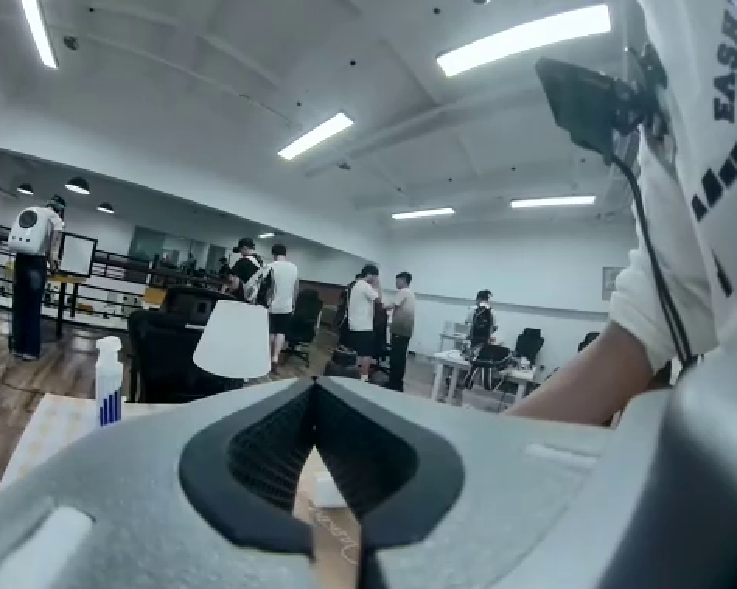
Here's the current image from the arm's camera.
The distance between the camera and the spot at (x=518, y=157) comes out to 2.9 meters.
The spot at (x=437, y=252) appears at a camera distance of 5.4 meters.
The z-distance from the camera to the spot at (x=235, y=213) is 3.1 meters.
